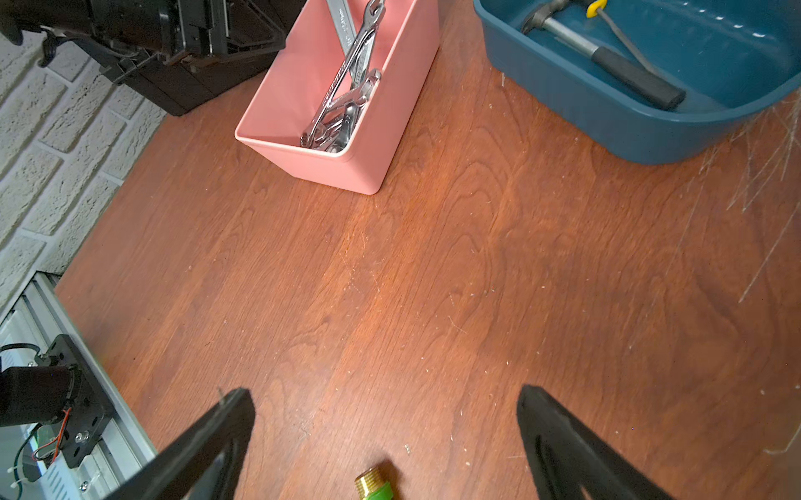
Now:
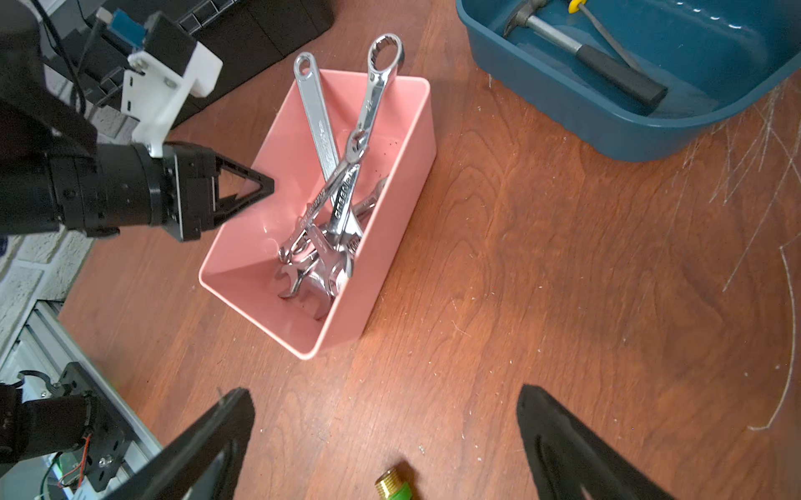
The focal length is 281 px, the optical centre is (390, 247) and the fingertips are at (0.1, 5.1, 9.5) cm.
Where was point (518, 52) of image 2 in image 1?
[533, 45]
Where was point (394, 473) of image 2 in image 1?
[376, 472]
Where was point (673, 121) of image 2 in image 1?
[693, 116]
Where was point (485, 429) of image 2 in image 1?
[476, 432]
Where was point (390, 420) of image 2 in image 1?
[376, 415]
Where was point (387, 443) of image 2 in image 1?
[371, 440]
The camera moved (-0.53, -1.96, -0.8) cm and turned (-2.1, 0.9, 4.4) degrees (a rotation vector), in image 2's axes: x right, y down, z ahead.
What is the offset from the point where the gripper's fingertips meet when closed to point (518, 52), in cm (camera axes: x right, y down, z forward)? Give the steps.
In image 1: (533, 45)
Lens distortion: small
Corrected for the turn = (533, 45) rotated by (2.1, -0.9, -4.4) degrees = (515, 20)
Shift in y = 20 − 52 = -32 px
Pixels from centre = 20 − 247 = -227 px
Depth = (focal length × move down − pixels from centre × move ahead) / shift = (281 × (-1.96) − (-227) × (-0.8)) / (-32) = (-550.76 − 181.6) / (-32) = -732.36 / (-32) = 22.9 cm
Right of the camera ≈ 10.5 cm
Down from the camera ≈ -14.8 cm
Offset = (right, down, depth) − fingertips = (10.5, -14.8, 22.9) − (0.1, 5.1, 9.5) = (10.4, -19.9, 13.4) cm
Is that point where the fingertips would close? no
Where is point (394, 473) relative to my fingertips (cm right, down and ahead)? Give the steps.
In image 1: (376, 472)
Lens distortion: small
Corrected for the turn = (376, 472) rotated by (2.1, -0.9, -4.4) degrees = (388, 456)
Shift in y = 456 − 473 = -17 px
Pixels from centre = 456 − 247 = 209 px
Depth = (focal length × move down − pixels from centre × move ahead) / shift = (281 × (-1.96) − 209 × (-0.8)) / (-17) = (-550.76 − (-167.2)) / (-17) = -383.56 / (-17) = 22.6 cm
Right of the camera ≈ 0.4 cm
Down from the camera ≈ 17.1 cm
Offset = (right, down, depth) − fingertips = (0.4, 17.1, 22.6) − (0.1, 5.1, 9.5) = (0.3, 12.0, 13.1) cm
Is that point where the fingertips would close? no
